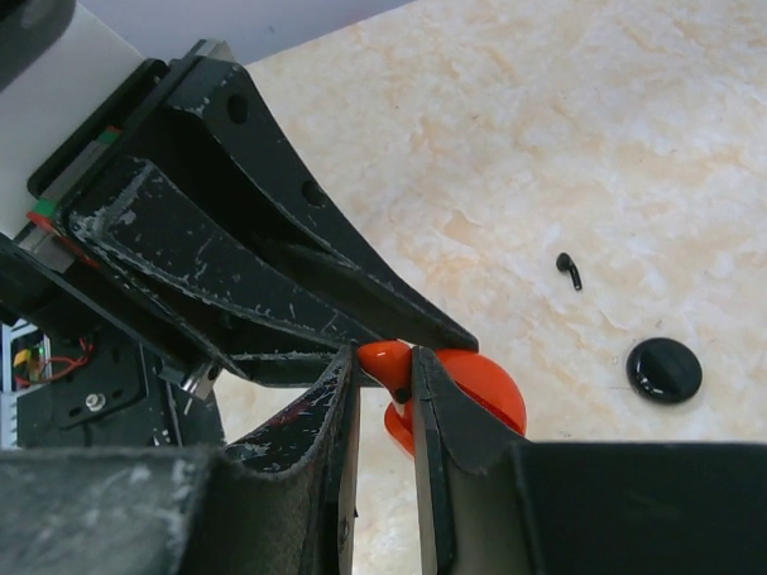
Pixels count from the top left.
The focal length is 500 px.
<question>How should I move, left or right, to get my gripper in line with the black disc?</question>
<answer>Right</answer>
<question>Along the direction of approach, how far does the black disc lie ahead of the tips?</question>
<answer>About 9.8 centimeters</answer>
